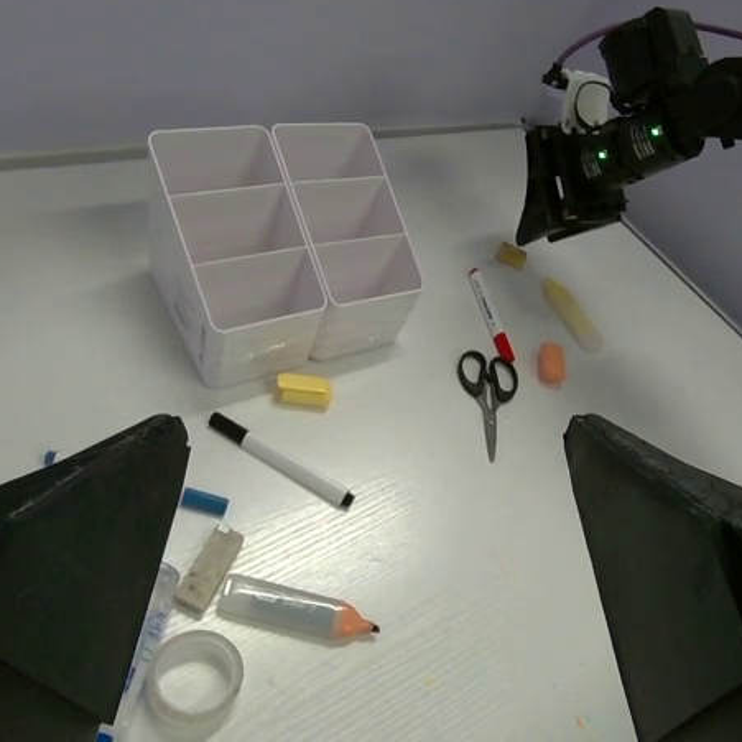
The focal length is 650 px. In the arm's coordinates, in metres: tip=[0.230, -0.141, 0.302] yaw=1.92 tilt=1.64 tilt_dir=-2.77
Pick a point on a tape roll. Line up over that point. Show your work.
Tape roll: at (206, 647)
Going straight down, the gripper lands at: (235, 733)
Gap right in the image ≈ -0.025 m
Gap up in the image ≈ 0.043 m
Image right, in the arm's axes = (cos(yaw), sin(yaw)) = (cos(1.92), sin(1.92)) = (-0.342, 0.940)
Image up, in the arm's axes = (-sin(yaw), cos(yaw)) = (-0.940, -0.342)
Move = gap right × image right + gap up × image up = -0.025 × (-0.342, 0.940) + 0.043 × (-0.940, -0.342) = (-0.032, -0.038) m
Goal = tip + move = (0.230, -0.141) + (-0.032, -0.038) = (0.198, -0.179) m
Length of the move = √((-0.032)² + (-0.038)²) = 0.050 m
Lined up to begin with (within 0.02 m)? 0.050 ≥ 0.02, so no
